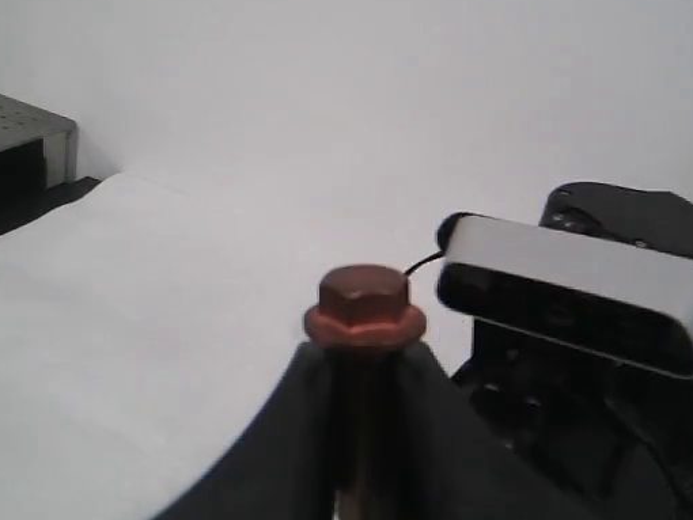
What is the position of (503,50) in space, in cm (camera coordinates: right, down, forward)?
(15.6, -20.8, 65.5)

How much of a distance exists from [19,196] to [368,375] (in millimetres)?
818

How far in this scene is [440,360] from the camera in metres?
0.71

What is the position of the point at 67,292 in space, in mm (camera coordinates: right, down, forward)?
(-270, 31, 660)

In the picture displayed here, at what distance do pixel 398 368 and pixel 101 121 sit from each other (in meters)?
0.85

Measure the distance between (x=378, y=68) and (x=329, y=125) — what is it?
89 millimetres

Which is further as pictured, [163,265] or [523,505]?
[163,265]

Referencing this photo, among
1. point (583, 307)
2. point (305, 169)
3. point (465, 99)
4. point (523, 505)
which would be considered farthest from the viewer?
point (305, 169)

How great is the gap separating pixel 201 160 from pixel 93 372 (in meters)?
0.34

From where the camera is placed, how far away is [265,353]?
0.65 meters

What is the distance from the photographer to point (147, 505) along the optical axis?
1.572ft

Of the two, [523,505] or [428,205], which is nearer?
[523,505]

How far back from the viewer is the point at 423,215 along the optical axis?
2.501 ft

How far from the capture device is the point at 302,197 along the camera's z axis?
2.642 ft

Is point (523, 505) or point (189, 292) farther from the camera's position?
point (189, 292)

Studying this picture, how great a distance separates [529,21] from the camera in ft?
2.08

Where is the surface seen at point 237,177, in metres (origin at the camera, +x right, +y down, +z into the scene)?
(-0.135, -0.103, 0.826)

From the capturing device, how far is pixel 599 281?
0.18 meters

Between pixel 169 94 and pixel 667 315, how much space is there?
73.9 cm

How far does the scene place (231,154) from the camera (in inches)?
32.07

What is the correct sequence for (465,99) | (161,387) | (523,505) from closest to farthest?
(523,505)
(161,387)
(465,99)

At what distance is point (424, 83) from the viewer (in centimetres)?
69.6
